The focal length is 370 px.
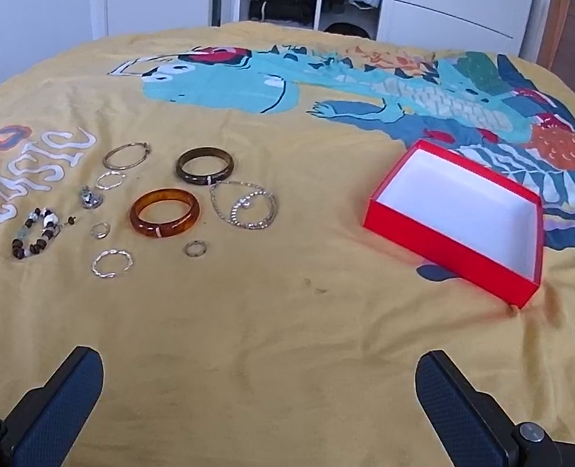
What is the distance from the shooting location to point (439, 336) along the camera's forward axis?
0.967 ft

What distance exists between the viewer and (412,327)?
301 mm

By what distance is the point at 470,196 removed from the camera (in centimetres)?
47.6

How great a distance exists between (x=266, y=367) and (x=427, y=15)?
5.640 feet

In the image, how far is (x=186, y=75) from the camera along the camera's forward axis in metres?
0.740

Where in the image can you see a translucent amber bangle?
[165,212]

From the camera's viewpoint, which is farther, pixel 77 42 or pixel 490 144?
pixel 77 42

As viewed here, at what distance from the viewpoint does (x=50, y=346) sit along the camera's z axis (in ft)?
0.769

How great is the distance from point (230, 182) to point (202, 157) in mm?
75

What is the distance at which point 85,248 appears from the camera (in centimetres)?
32.6

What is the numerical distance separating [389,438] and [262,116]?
0.509 metres

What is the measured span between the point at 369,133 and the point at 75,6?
7.618 feet

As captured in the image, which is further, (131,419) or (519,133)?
(519,133)

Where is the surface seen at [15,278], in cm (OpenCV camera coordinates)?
(-25.6, 4.1, 27.7)

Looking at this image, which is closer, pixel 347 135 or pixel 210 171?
pixel 210 171

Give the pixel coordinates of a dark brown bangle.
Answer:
(205, 164)

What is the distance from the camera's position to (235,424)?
21.9 centimetres

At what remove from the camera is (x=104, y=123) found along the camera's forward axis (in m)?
0.538

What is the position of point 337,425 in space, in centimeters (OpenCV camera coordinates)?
(3.6, 13.2, 22.8)
